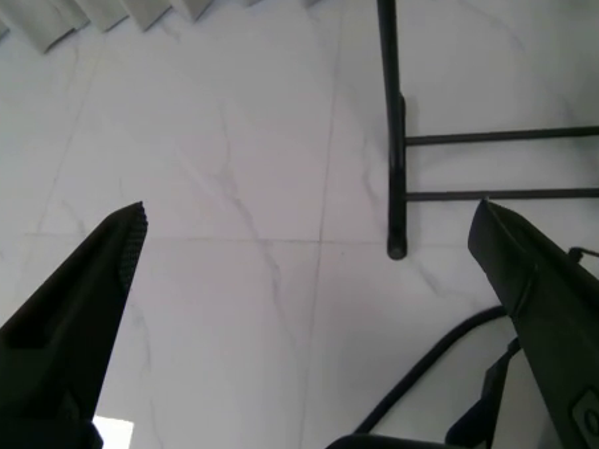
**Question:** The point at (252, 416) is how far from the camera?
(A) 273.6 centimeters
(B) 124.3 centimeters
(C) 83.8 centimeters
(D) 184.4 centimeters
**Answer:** C

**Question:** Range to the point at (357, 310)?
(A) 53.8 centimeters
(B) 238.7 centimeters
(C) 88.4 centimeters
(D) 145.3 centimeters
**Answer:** C

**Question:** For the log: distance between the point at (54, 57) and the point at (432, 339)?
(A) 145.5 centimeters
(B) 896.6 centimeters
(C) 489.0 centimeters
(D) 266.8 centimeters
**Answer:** A

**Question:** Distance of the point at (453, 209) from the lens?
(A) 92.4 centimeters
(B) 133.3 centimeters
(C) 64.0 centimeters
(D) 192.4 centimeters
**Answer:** A

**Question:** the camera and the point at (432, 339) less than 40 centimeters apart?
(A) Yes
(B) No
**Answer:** B

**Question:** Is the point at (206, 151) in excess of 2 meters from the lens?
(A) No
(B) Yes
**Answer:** A

